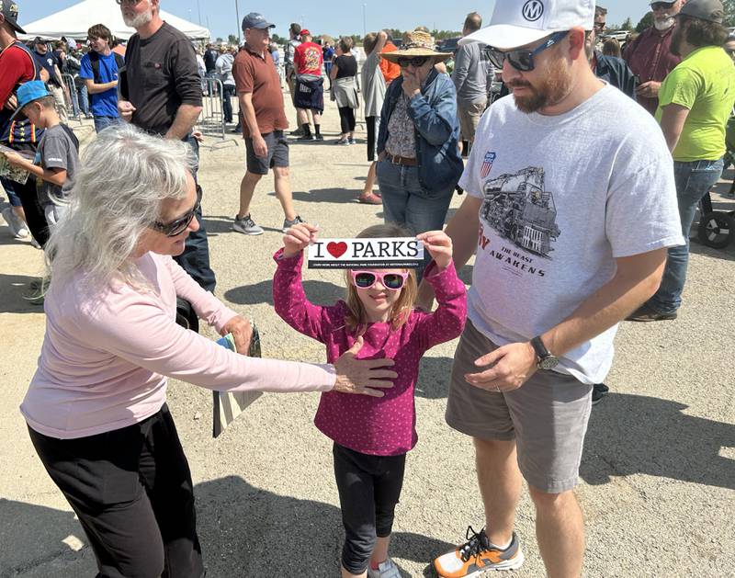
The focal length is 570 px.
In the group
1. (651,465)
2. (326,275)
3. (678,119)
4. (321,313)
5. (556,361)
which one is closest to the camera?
(556,361)

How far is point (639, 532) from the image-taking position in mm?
2592

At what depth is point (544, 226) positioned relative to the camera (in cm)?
175

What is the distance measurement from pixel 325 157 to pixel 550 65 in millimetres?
9466

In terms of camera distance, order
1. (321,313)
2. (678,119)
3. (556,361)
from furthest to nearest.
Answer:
1. (678,119)
2. (321,313)
3. (556,361)

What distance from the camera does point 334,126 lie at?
14.5 meters

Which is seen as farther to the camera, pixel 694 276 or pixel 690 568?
pixel 694 276

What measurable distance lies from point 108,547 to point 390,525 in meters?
1.01

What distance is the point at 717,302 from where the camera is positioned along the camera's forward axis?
489 centimetres

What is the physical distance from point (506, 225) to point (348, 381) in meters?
0.74

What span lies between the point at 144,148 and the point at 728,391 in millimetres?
3709

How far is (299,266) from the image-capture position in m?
1.96

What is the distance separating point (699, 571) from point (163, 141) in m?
2.69

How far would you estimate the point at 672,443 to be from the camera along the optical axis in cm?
318

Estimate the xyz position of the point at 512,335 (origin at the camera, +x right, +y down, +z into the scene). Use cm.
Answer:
(50, 16, 195)

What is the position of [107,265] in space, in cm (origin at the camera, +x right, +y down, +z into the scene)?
(-72, -7, 157)

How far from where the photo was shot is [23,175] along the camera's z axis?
14.1 ft

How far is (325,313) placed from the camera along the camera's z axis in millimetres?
2068

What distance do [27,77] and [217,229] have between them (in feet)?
8.44

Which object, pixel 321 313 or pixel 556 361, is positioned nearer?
pixel 556 361

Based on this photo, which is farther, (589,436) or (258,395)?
(589,436)

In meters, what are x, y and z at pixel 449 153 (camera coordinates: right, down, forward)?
(0.58, -0.95, 3.98)

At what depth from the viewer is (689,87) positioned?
3.70 meters
